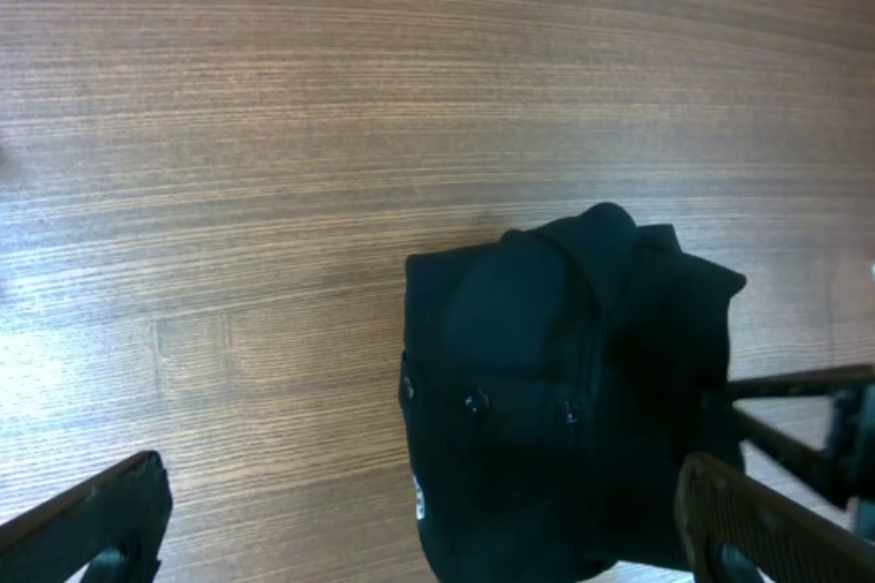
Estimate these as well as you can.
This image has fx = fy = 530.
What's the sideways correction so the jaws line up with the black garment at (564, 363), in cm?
Right 6.8 centimeters
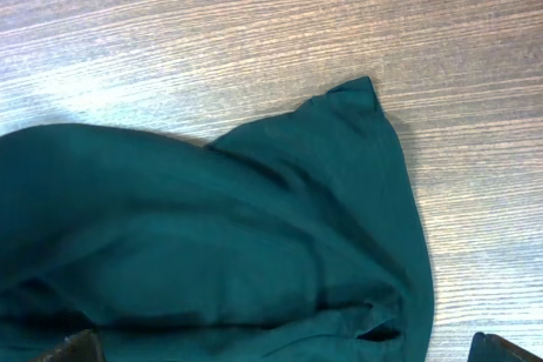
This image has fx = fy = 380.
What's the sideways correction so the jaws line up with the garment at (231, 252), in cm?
Left 5.1 centimeters
